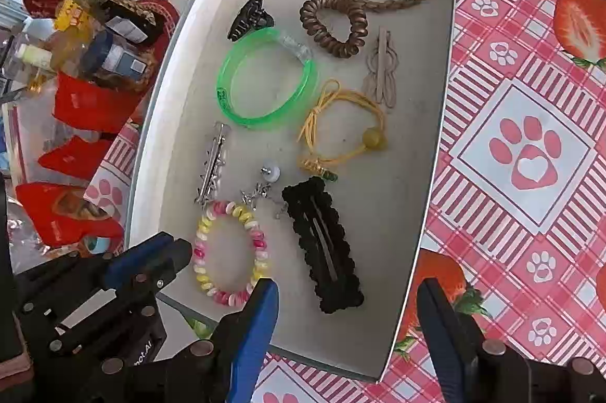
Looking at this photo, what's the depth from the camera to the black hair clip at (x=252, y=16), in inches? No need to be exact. Roughly 8 in.
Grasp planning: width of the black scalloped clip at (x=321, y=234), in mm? It measures about 27 mm.
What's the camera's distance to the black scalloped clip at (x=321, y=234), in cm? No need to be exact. The black scalloped clip at (x=321, y=234) sits about 19 cm away.
